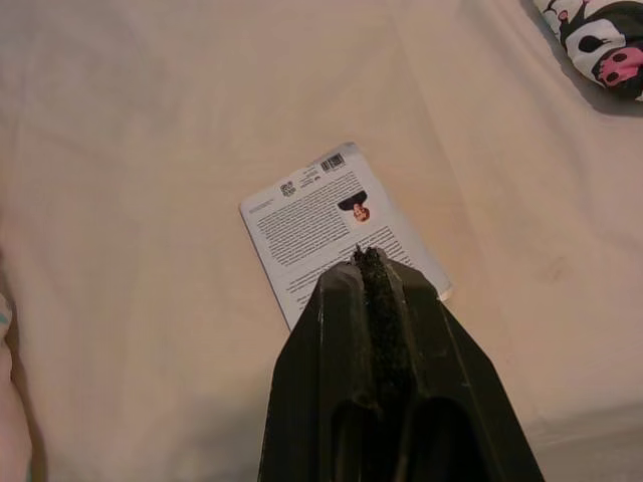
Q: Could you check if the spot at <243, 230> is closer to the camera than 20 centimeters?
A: no
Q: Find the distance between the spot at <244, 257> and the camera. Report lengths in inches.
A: 16.1 inches or so.
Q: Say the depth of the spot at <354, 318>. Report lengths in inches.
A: About 2.8 inches.
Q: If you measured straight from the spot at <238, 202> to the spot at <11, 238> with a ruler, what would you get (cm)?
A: Around 26.9 centimeters, point to point.
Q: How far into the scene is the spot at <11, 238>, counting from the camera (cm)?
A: Somewhere near 45.7 centimeters.
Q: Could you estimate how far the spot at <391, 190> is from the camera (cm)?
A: Around 41.2 centimeters.
